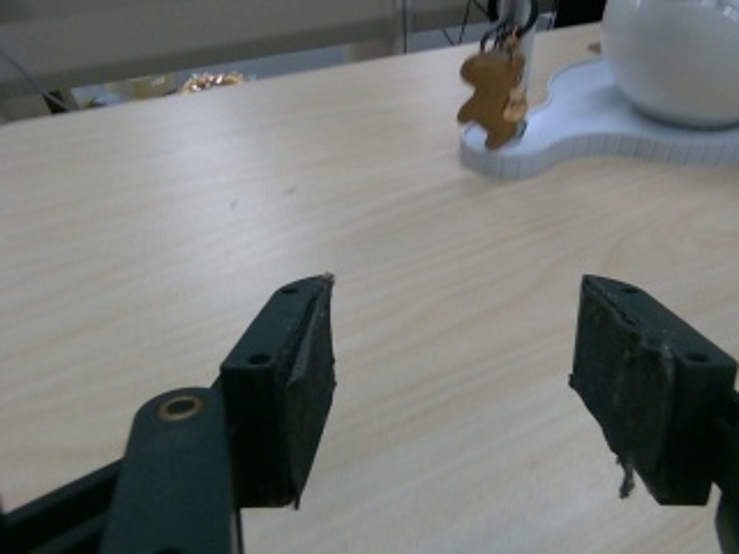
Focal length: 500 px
What's the distance to the white bowl near (693, 75) from the camera position?
From the lens, the white bowl near (693, 75) is about 27.1 cm away.
What is the depth value of point (112, 77)?
The z-distance from the camera to point (112, 77) is 141.2 cm.
Tell me which of the small brown gingerbread charm near (493, 95) and point (312, 72) sits nearer to the lens.
In the comparison between the small brown gingerbread charm near (493, 95) and point (312, 72), the closer to the camera is the small brown gingerbread charm near (493, 95).
What's the depth to point (363, 368)?
From where the picture was taken, point (363, 368) is about 19.7 cm away.
